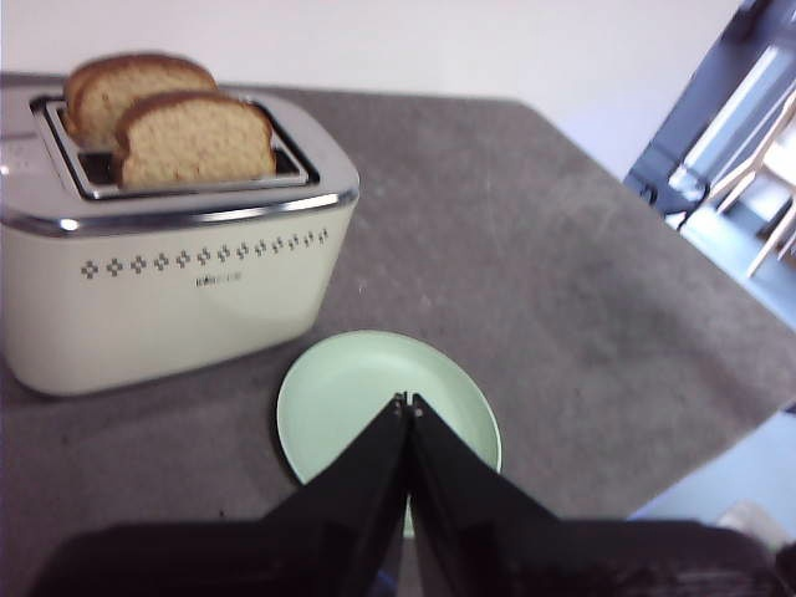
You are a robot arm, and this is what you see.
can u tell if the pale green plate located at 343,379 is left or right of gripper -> Should be left.
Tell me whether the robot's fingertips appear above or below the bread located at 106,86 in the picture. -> In the picture, the robot's fingertips are below the bread located at 106,86.
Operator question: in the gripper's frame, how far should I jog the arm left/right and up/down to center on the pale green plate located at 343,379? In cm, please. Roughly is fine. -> The gripper should go 6 centimeters left and 18 centimeters down.
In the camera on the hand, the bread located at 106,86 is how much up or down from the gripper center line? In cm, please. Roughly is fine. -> Move 7 centimeters up.
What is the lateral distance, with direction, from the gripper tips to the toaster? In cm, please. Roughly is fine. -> That's 18 centimeters left.
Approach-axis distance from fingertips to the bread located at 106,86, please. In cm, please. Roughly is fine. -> Looks like 28 centimeters.
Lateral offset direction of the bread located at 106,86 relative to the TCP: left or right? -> Easy: left.
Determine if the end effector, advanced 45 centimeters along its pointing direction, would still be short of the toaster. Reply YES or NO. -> NO
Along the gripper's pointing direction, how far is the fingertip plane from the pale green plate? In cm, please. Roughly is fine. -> Still 35 centimeters.
